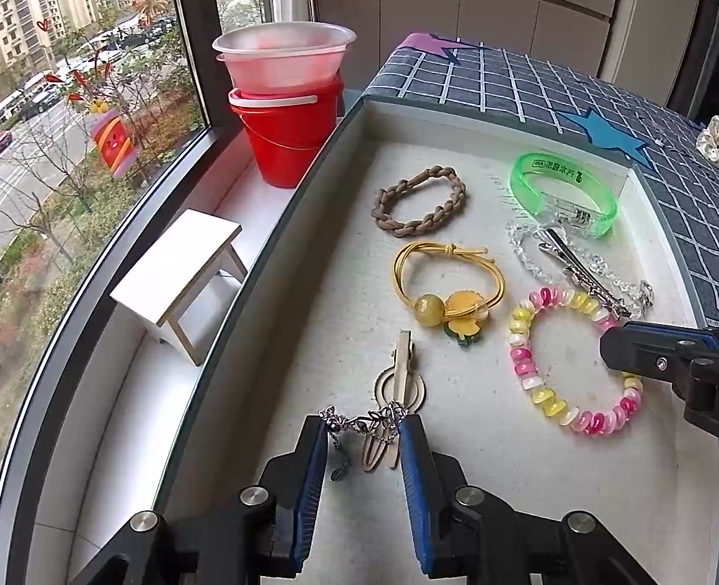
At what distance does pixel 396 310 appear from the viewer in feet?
0.531

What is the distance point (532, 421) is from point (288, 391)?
3.90 inches

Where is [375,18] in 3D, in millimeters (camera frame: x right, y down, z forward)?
(57, -1056, 1125)

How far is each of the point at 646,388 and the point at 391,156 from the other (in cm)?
20.8

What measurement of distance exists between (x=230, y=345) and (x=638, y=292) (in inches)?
8.42

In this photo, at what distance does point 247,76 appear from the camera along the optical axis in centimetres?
83.3

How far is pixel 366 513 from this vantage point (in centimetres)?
11.1

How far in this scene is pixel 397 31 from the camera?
1.154 m

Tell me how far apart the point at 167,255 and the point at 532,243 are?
728 mm

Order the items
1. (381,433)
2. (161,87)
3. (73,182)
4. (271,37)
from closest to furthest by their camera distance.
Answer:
(381,433)
(73,182)
(161,87)
(271,37)

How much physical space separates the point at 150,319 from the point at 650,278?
0.726m

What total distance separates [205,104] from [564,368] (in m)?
1.240

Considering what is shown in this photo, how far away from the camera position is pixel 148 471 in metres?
0.609

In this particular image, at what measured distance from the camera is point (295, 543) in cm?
6.3

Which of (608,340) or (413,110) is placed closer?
(608,340)

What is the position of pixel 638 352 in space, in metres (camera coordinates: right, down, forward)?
(0.116, 0.022, 0.120)

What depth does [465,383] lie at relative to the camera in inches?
5.50

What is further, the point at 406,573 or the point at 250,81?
the point at 250,81

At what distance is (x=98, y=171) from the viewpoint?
66.7 centimetres

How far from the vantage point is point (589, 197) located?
8.70 inches

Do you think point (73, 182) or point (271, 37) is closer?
point (73, 182)

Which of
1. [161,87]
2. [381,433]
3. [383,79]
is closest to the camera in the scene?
[381,433]

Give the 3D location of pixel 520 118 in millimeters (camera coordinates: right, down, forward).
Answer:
(153, -171, 303)
